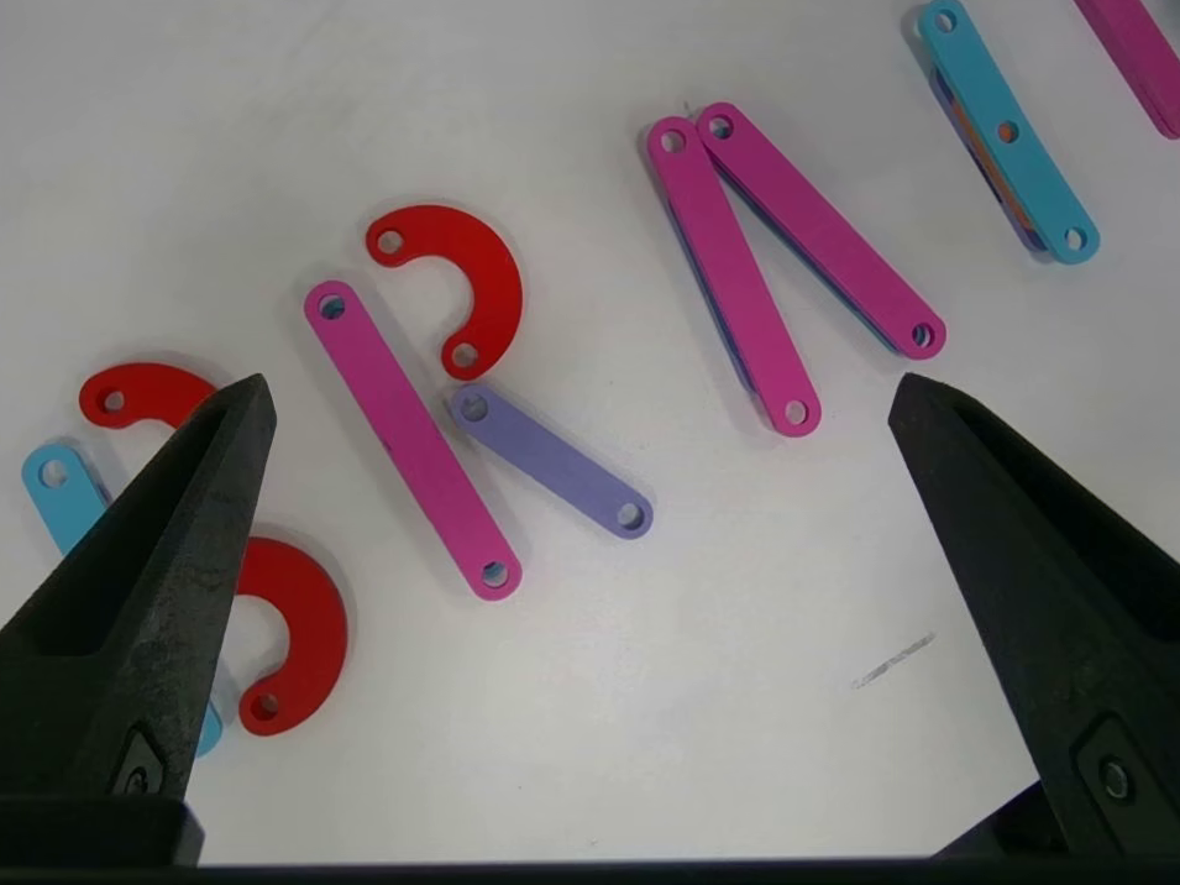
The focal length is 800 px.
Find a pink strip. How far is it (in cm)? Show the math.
Pixel: (405, 429)
Opposite edges: (318, 285), (506, 594)
Apparent size = √((506 − 318)² + (594 − 285)²) = 362 px
Physical size ≈ 13.1 cm
Distance from the camera = focal length × physical size / apparent size = 800 × 13.1 / 362 = 29.0 cm
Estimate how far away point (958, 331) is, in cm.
32.0
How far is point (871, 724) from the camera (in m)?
0.310
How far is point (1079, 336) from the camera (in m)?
0.325
